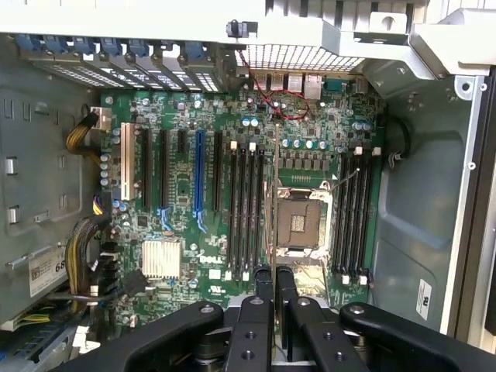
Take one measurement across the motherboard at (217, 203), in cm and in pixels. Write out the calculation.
Real size ≈ 30.8 cm
Endpoints: (111, 208), (378, 196)
Apparent size = √((378 - 111)² + (208 - 196)²) = 267 px
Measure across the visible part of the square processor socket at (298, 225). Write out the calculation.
Real size ≈ 5.7 cm
Endpoints: (298, 248), (299, 200)
Apparent size = √((299 - 298)² + (248 - 200)²) = 48 px
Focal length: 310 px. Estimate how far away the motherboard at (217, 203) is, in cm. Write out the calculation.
Distance = focal length · real size / apparent size = 310 · 30.8 / 267 = 35.8 cm
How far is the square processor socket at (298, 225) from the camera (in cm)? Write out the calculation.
Distance = focal length · real size / apparent size = 310 · 5.7 / 48 = 36.8 cm
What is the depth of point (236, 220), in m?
0.356
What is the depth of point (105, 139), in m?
0.348
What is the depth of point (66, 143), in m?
0.284
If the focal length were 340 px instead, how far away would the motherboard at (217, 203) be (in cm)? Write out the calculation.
Distance = focal length · real size / apparent size = 340 · 30.8 / 267 = 39.2 cm
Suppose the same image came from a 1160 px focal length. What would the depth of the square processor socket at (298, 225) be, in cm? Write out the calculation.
Distance = focal length · real size / apparent size = 1160 · 5.7 / 48 = 137.8 cm
